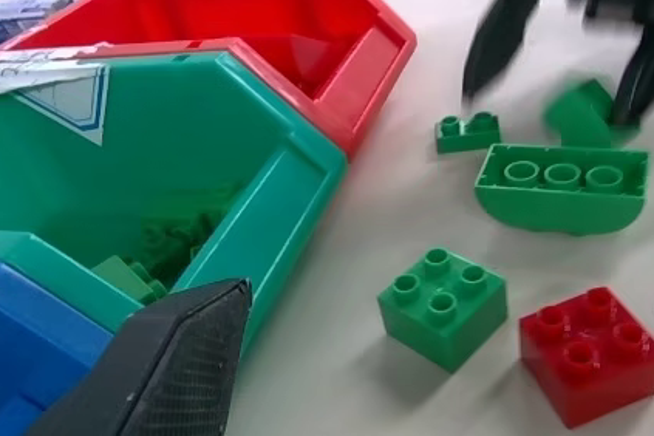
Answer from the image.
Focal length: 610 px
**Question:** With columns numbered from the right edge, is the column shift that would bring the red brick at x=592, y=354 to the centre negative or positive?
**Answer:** positive

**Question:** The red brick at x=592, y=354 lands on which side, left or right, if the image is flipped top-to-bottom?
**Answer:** right

